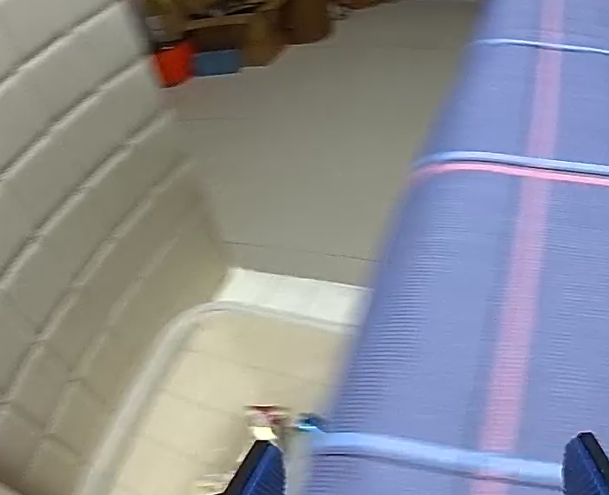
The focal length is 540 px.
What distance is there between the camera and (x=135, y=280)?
1.797 feet

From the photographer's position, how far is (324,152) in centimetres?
166.0

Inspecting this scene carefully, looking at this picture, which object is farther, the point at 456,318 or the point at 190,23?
the point at 190,23

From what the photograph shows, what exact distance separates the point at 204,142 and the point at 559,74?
1640 millimetres

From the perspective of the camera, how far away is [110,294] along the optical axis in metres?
0.519

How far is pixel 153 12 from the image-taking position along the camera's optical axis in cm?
205.7

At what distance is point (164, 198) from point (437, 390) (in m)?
0.435

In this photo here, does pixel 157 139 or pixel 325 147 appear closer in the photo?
pixel 157 139

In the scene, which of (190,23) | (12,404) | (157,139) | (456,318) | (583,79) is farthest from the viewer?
(190,23)

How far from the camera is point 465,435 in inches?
6.95

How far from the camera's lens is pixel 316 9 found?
7.249 feet

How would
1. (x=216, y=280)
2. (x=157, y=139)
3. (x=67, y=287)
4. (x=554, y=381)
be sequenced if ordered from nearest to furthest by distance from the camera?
(x=554, y=381) → (x=67, y=287) → (x=157, y=139) → (x=216, y=280)

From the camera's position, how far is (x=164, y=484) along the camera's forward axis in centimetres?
50.6

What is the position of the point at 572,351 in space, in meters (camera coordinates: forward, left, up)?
(0.188, -0.105, -0.040)

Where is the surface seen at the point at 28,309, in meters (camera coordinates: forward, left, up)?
(0.429, 0.249, -0.046)

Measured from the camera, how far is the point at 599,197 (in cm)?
24.3

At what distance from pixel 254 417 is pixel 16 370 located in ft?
0.791

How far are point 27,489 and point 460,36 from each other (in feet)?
7.264

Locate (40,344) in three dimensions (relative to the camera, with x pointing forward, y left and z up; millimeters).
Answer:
(441, 245, -79)

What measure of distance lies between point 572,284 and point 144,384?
0.340 metres

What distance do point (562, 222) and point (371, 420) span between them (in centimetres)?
13.5

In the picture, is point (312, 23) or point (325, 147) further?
point (312, 23)

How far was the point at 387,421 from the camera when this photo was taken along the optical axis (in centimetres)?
18.9
